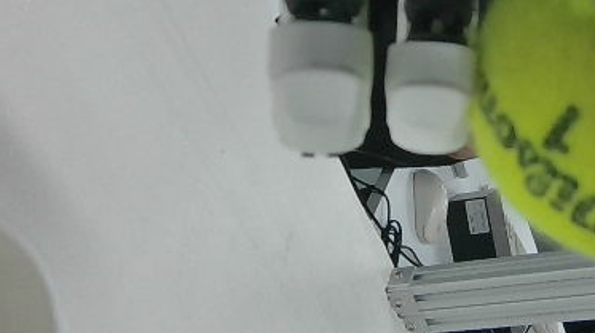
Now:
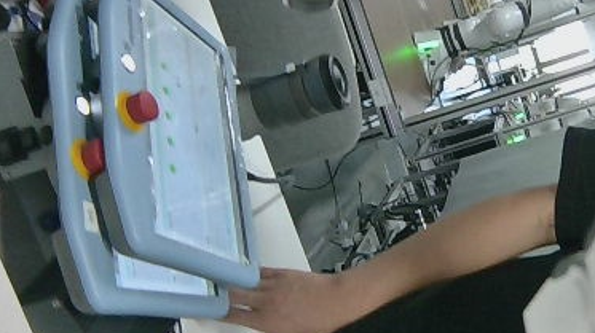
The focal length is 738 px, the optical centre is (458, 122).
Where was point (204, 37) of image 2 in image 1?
out of view
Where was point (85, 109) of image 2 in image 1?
out of view
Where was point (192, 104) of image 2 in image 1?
out of view
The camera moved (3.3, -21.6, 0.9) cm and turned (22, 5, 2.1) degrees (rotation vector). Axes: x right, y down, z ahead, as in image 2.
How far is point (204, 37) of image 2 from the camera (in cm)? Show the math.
Same point in image 1: out of view, so can't triangulate
Estimated depth ≈ 84.1 cm
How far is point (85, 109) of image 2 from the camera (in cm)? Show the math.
Same point in image 1: out of view, so can't triangulate
Estimated depth ≈ 62.1 cm
